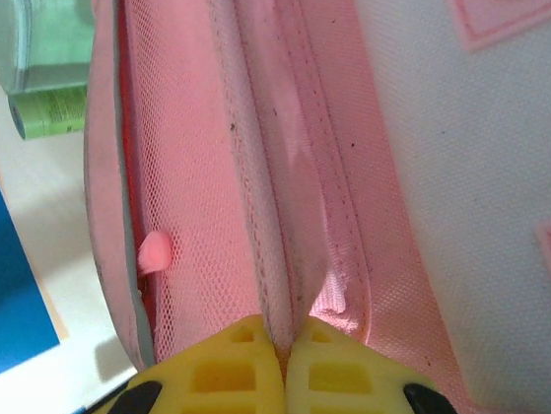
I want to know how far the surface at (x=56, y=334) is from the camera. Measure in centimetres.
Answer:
62.6 centimeters
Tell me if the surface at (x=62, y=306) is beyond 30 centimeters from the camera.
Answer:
yes
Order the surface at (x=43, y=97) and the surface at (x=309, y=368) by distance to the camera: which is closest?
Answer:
the surface at (x=309, y=368)
